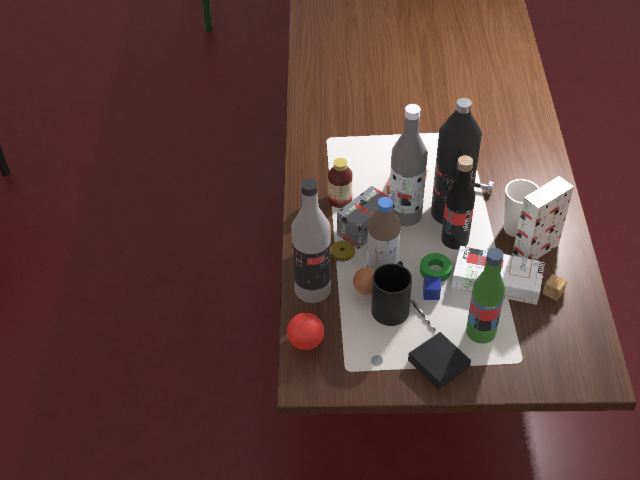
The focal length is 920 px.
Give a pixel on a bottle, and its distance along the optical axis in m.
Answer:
(408, 170), 1.913 m

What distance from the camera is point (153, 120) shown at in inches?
128.16

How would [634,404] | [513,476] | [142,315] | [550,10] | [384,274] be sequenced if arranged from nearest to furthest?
[634,404] < [384,274] < [513,476] < [142,315] < [550,10]

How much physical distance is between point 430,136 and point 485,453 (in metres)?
0.815

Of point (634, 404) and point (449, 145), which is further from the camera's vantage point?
point (449, 145)

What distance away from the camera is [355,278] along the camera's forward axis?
6.161 feet

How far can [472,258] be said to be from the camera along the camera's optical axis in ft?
6.282

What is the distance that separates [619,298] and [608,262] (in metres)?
0.140

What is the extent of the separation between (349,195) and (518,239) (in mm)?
388

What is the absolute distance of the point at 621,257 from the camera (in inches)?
109.47

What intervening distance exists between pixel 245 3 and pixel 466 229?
6.974ft

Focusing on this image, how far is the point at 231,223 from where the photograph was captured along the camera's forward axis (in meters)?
2.904

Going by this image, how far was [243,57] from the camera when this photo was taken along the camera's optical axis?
3.501 meters

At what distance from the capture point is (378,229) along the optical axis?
72.29 inches

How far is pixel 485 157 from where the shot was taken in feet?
7.175

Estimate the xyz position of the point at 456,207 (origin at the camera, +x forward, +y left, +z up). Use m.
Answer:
(1.896, -0.281, 0.067)

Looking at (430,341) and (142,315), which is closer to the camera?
(430,341)

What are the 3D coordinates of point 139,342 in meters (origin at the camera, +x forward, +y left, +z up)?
(2.593, 0.509, -0.289)
